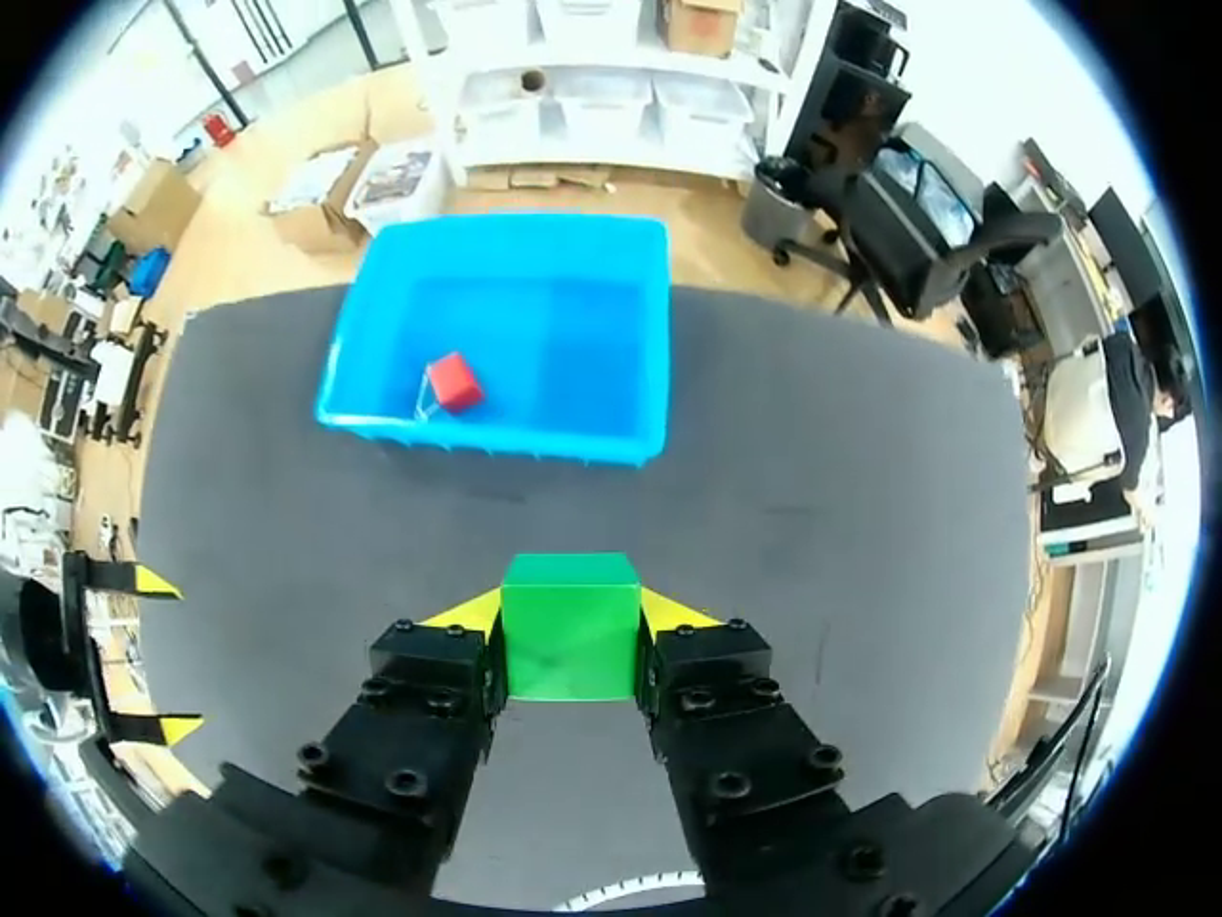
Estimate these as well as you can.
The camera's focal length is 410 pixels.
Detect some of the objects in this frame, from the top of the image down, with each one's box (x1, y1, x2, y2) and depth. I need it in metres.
1. white shelf: [456, 103, 758, 180], 1.091 m
2. cardboard box: [263, 136, 378, 254], 1.035 m
3. clear plastic storage box: [344, 138, 449, 237], 1.115 m
4. blue plastic bin: [315, 214, 670, 466], 0.305 m
5. red cube: [426, 352, 483, 413], 0.265 m

